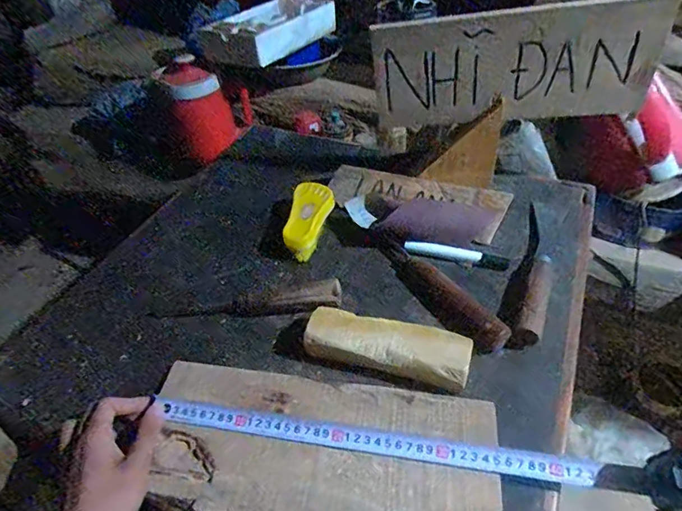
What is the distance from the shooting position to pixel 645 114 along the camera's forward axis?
679 millimetres

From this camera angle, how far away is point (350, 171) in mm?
680

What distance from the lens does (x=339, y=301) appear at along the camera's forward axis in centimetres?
54.5

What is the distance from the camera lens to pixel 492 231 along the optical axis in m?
0.610

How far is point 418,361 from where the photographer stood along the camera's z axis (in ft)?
1.506

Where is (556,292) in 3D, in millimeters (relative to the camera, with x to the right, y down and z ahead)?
(259, 44, 532)

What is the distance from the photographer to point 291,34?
1.013 metres

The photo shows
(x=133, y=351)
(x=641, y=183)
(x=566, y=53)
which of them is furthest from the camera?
(x=641, y=183)

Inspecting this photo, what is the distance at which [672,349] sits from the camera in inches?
30.57

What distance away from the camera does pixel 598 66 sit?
1.794ft

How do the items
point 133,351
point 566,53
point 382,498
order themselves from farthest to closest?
point 566,53, point 133,351, point 382,498

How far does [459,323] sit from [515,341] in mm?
67

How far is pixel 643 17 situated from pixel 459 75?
0.681ft

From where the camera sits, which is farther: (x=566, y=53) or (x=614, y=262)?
(x=614, y=262)

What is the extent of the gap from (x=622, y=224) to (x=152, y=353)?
0.775 m

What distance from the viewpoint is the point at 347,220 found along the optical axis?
25.39 inches

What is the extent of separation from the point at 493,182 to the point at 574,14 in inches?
9.50

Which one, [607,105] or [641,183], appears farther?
[641,183]

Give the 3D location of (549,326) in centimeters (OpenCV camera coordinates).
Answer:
(23.4, 8.0, 49.7)

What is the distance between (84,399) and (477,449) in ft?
1.338

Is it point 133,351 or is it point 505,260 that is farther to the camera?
point 505,260

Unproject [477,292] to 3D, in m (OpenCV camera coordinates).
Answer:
(0.172, 0.046, 0.559)

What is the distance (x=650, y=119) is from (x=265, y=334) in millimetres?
657
